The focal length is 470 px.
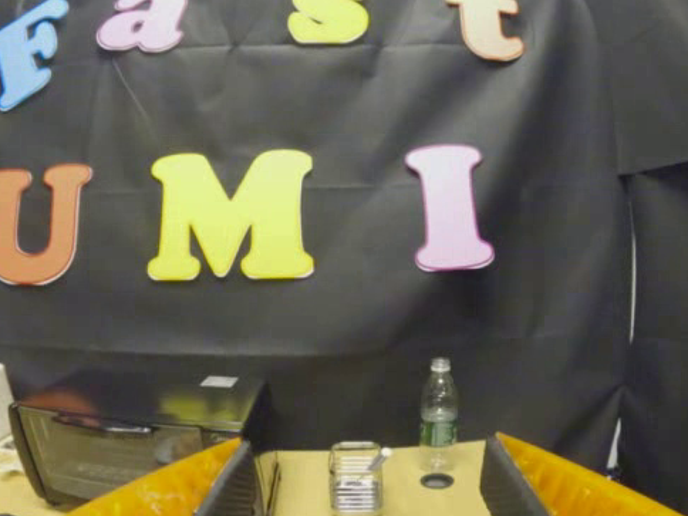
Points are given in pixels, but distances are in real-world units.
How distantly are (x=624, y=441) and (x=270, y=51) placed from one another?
1386 millimetres

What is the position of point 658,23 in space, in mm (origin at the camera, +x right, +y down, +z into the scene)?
(753, -660, 760)

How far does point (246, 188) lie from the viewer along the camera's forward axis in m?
0.935

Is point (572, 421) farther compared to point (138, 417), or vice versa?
point (572, 421)

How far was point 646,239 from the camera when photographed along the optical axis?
2.956ft

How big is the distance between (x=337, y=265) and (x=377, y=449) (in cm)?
43.5

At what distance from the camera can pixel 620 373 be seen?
94.4cm

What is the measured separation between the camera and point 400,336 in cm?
91.5

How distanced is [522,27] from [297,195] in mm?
808

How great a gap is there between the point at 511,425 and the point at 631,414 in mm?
331

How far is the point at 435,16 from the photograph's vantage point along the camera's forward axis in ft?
3.273

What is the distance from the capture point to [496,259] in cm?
95.0

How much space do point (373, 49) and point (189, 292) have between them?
2.478 feet

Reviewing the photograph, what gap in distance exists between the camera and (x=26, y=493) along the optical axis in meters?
0.484

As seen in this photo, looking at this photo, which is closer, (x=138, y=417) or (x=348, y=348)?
(x=138, y=417)

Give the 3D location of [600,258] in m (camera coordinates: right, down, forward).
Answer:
(0.607, -0.003, 0.956)

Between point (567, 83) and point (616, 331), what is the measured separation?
0.735 metres

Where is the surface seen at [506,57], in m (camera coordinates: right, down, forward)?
(0.408, -0.584, 1.002)

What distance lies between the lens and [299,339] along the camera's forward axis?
901 mm

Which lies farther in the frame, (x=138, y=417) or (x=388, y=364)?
(x=388, y=364)

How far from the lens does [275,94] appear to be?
0.955m
